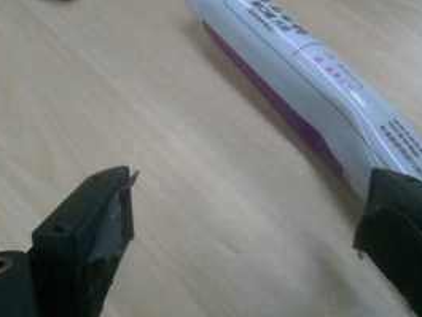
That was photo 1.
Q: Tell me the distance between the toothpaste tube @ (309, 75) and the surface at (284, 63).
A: 1.2 cm.
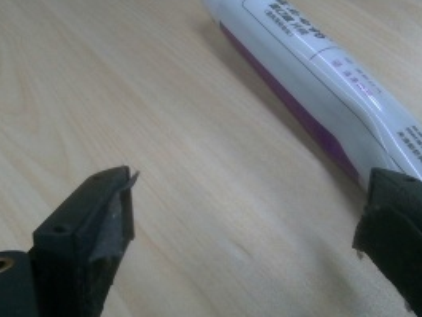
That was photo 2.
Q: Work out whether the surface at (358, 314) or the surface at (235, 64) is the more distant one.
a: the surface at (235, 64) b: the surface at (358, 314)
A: a
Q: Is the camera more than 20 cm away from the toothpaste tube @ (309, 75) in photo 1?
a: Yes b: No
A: b
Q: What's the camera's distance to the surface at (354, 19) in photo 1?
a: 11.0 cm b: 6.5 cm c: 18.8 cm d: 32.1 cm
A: c
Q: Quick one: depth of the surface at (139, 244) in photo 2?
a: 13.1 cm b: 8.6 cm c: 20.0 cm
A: a
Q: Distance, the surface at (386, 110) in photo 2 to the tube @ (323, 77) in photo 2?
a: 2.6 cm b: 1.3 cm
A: a
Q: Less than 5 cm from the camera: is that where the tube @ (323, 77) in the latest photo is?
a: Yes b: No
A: b
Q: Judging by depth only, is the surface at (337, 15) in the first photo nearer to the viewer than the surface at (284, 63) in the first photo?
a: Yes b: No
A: b
